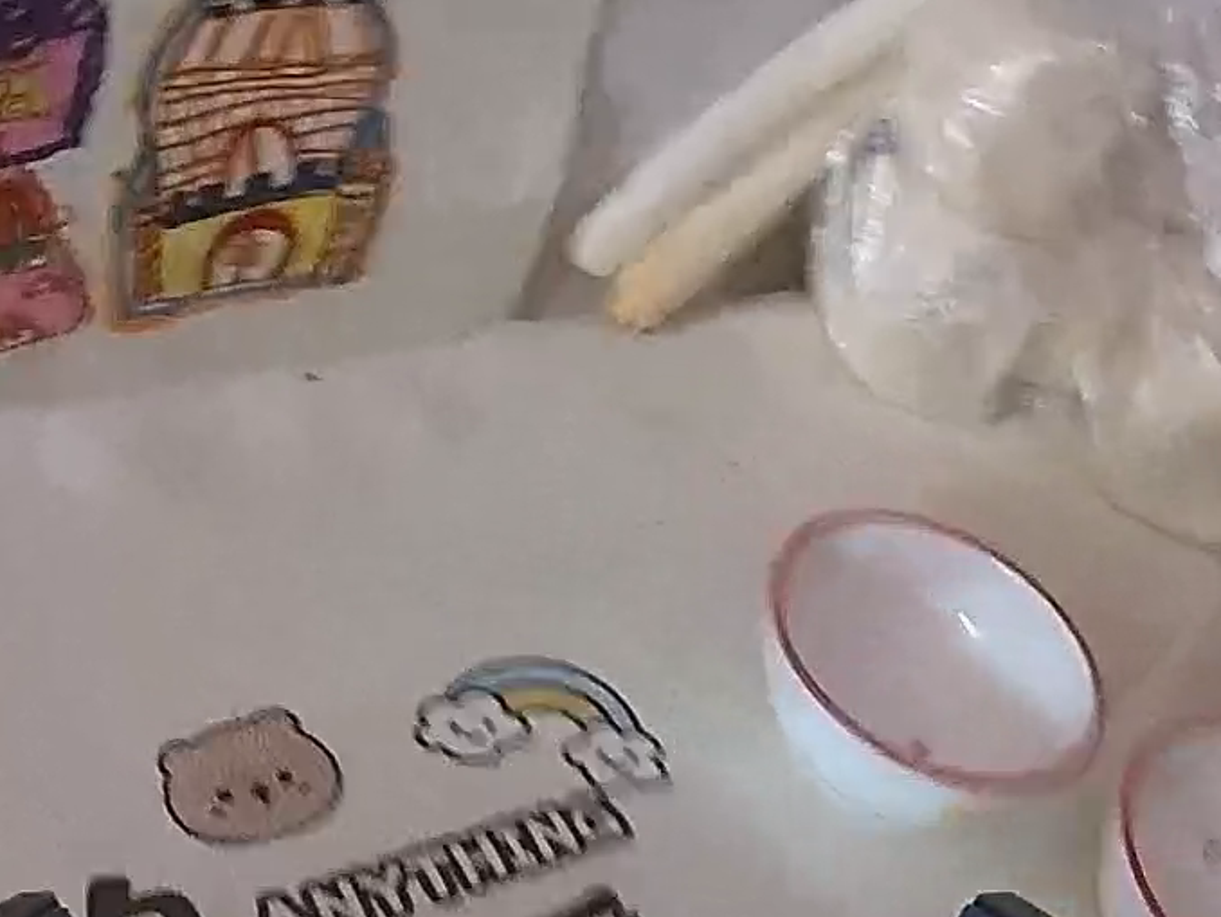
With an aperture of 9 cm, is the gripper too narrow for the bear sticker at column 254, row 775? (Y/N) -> N
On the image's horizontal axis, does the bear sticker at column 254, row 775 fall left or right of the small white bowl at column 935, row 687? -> left
